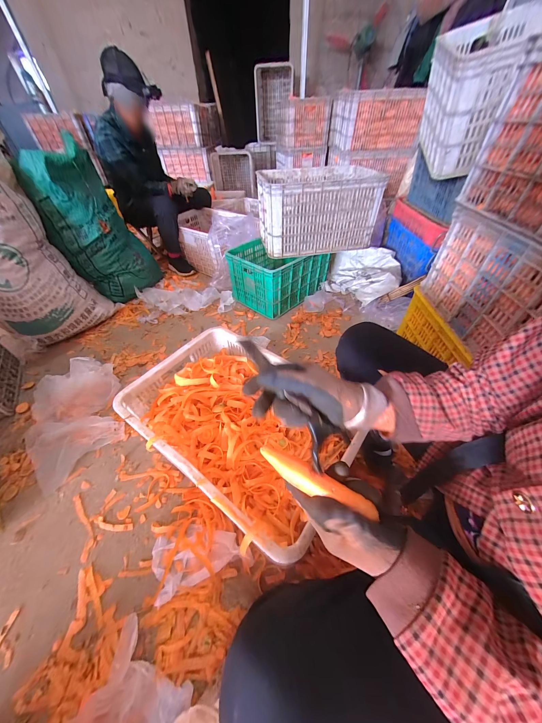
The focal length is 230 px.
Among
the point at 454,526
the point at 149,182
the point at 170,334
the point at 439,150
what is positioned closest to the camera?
the point at 454,526

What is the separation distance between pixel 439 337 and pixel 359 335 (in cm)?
38.5

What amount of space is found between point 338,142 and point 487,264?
1703 millimetres

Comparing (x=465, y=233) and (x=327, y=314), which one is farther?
(x=327, y=314)

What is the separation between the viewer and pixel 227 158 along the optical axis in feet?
7.141

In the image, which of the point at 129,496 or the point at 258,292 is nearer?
the point at 129,496

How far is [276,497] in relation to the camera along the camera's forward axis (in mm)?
494

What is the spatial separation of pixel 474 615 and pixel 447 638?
0.097ft

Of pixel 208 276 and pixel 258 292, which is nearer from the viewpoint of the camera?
pixel 258 292

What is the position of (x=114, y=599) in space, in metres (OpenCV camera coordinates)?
(-0.346, 0.526, 0.509)

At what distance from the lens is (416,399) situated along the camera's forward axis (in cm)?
28.8

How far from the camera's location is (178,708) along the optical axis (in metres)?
0.396

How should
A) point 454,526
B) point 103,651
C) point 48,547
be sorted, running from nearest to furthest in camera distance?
point 454,526, point 103,651, point 48,547

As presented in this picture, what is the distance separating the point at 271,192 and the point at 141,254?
0.871 metres

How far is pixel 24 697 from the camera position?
0.427m

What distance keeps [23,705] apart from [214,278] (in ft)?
4.737

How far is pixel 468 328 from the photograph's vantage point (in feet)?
1.996

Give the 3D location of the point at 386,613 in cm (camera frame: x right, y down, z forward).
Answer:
(10.4, 22.6, 20.7)

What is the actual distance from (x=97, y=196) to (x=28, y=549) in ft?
4.328

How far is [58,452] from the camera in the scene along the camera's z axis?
2.407 ft

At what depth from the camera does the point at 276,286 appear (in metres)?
1.064

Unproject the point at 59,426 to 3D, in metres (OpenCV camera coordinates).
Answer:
(-0.711, 0.218, 0.776)

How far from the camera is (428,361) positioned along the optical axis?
0.451 metres
